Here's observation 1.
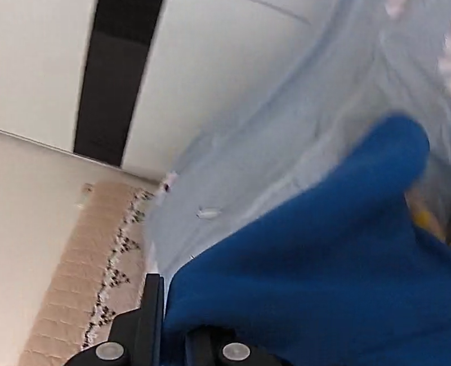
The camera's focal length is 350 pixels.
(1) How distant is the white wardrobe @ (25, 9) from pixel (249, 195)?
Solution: The actual distance between pixel (249, 195) and the white wardrobe @ (25, 9) is close to 1.35 m.
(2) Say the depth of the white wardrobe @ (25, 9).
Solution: Seen from the camera, the white wardrobe @ (25, 9) lies at a depth of 1.26 m.
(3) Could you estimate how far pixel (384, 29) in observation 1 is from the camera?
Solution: Measured from the camera, pixel (384, 29) in observation 1 is 0.54 m away.
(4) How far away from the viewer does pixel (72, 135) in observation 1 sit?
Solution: Relative to the camera, pixel (72, 135) in observation 1 sits at a depth of 1.70 m.
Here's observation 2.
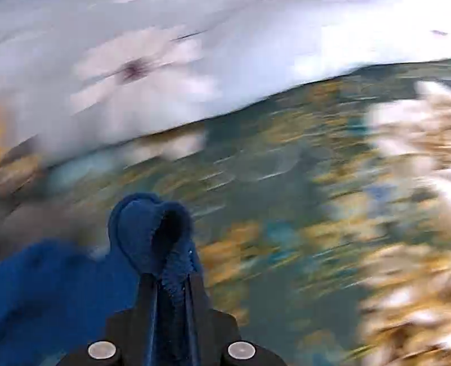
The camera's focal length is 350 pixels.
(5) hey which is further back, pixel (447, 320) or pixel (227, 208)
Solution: Of pixel (447, 320) and pixel (227, 208), the more distant from the viewpoint is pixel (227, 208).
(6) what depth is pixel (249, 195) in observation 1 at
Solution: From where the picture was taken, pixel (249, 195) in observation 1 is about 0.84 m away.
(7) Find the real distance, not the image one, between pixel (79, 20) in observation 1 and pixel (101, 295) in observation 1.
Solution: The 3D distance between pixel (79, 20) in observation 1 and pixel (101, 295) in observation 1 comes to 1.17 m.
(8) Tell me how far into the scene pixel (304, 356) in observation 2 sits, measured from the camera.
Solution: The camera sees pixel (304, 356) in observation 2 at a depth of 0.26 m.
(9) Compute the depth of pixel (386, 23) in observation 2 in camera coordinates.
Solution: The range from the camera to pixel (386, 23) in observation 2 is 0.42 m.
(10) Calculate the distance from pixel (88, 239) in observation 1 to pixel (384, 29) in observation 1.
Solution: Pixel (88, 239) in observation 1 and pixel (384, 29) in observation 1 are 1.30 m apart.
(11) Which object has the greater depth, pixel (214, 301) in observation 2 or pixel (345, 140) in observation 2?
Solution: Of pixel (214, 301) in observation 2 and pixel (345, 140) in observation 2, the more remote from the camera is pixel (345, 140) in observation 2.
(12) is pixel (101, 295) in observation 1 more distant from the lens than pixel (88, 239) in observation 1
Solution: no
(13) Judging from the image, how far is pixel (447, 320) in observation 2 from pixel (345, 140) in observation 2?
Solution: From pixel (447, 320) in observation 2 to pixel (345, 140) in observation 2 it is 0.23 m.
